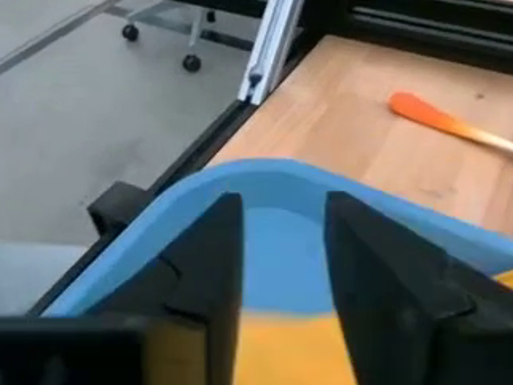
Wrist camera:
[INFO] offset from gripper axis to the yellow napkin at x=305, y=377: 19 mm right, 115 mm down
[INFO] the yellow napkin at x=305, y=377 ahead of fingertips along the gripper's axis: 65 mm
